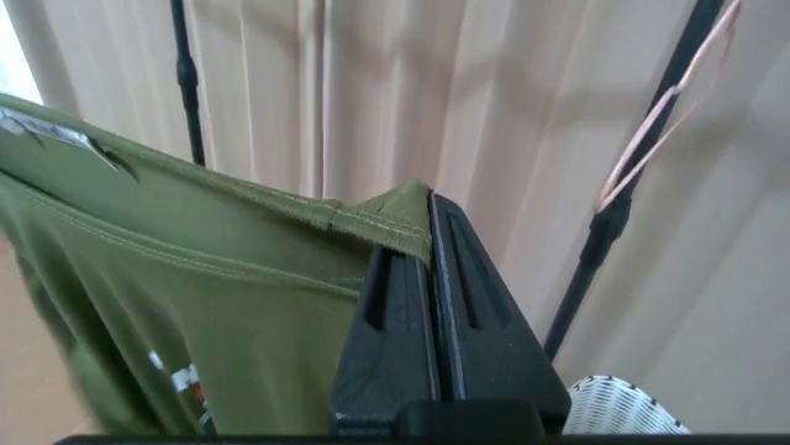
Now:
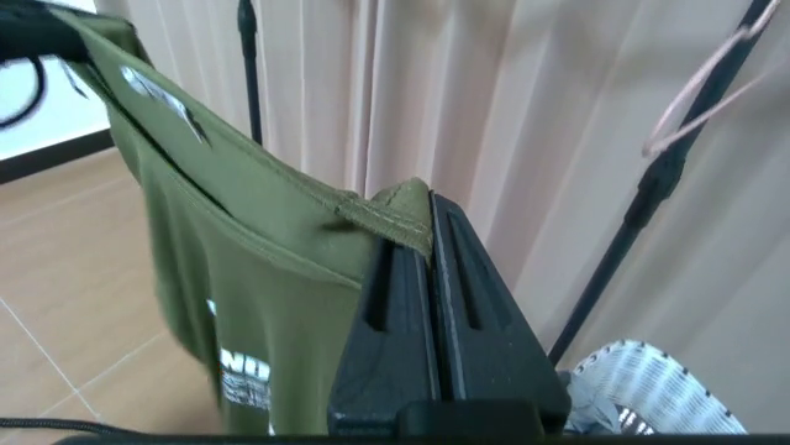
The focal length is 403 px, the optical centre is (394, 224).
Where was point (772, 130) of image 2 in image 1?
[699, 164]
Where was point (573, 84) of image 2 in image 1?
[518, 127]
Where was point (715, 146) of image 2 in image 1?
[653, 180]
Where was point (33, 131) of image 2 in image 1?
out of view
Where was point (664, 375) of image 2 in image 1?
[634, 406]
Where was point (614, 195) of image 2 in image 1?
[566, 231]
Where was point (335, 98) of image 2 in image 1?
[285, 146]
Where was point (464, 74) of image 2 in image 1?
[414, 120]
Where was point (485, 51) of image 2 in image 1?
[432, 98]
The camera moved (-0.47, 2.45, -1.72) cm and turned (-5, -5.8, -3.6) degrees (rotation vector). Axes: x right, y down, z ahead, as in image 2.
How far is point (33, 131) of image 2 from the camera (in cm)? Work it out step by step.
Same point in image 1: out of view, so can't triangulate
Estimated depth ≈ 161.6 cm
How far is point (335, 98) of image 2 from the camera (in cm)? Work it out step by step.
Same point in image 1: (285, 146)
Lens distortion: small
Without the rotation = (285, 146) rotated by (5, 5.8, 3.6) degrees = (332, 105)
Disparity in y = 105 - 98 = 7 px, too small to triangulate
Estimated depth ≈ 98.4 cm
